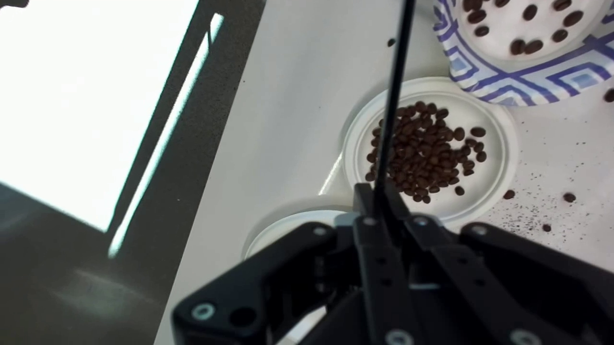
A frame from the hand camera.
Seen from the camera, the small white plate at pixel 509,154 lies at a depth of 29.6 centimetres.
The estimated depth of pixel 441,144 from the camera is 31.4 centimetres.
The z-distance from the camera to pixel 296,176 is 36.3 centimetres.
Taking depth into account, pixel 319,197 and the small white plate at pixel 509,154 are 17.9 centimetres apart.
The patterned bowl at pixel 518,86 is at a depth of 26.0 centimetres.
